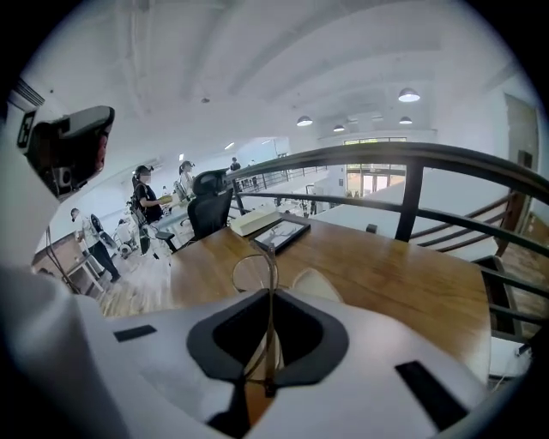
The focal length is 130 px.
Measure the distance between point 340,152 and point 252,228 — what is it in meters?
0.471

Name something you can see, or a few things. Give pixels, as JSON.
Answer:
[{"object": "case", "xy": [320, 283]}]

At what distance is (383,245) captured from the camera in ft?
0.989

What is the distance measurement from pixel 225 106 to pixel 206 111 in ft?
1.946

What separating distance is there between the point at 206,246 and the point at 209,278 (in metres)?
0.222

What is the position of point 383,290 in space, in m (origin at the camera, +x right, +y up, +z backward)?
(0.218, -0.131, -0.197)

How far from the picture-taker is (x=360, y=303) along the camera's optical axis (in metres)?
0.192

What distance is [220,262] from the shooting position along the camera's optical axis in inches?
16.16

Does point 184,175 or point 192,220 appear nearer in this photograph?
point 192,220

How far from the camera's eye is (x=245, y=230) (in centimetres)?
52.6

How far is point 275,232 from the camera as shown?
0.494 metres

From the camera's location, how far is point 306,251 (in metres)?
0.369

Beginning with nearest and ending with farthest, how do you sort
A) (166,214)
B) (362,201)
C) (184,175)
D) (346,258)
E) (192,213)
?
(346,258)
(362,201)
(192,213)
(166,214)
(184,175)

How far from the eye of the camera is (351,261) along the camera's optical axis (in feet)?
0.959

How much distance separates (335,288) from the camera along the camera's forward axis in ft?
0.789

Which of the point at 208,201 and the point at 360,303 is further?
the point at 208,201

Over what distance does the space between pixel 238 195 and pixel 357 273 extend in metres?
1.254

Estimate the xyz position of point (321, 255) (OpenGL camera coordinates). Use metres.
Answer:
(0.130, -0.085, -0.342)
